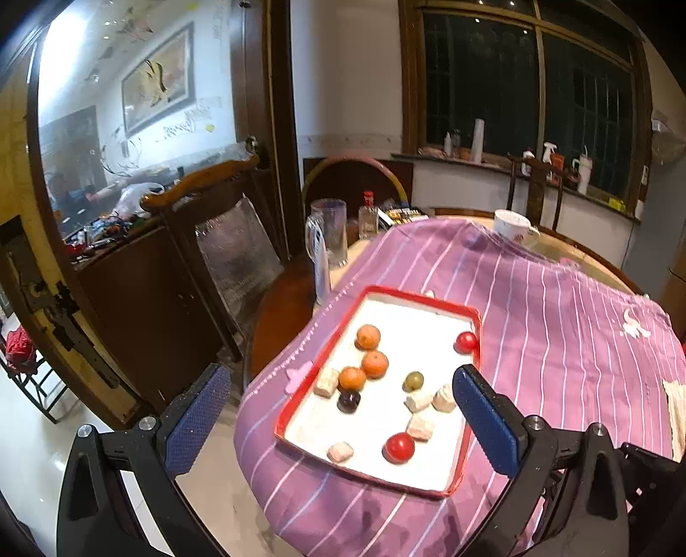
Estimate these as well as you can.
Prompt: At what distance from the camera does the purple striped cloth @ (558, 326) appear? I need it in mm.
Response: 377 mm or so.

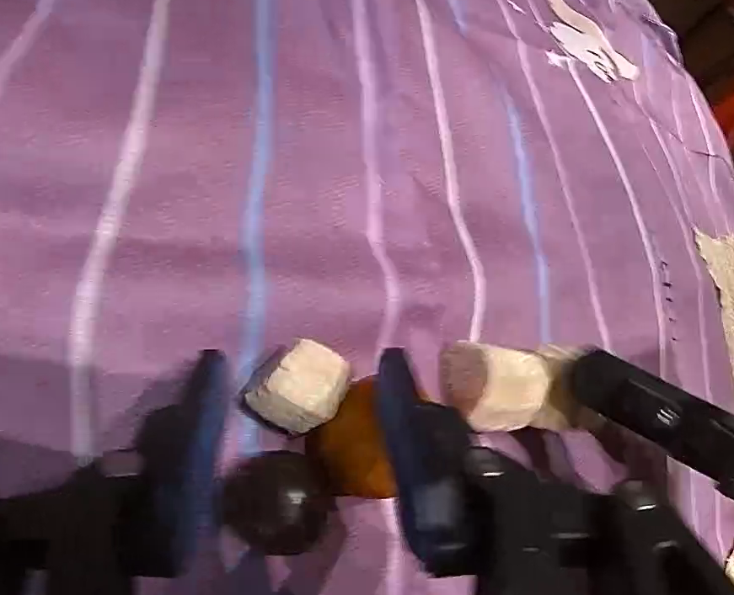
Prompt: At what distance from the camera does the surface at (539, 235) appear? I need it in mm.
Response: 224 mm or so.

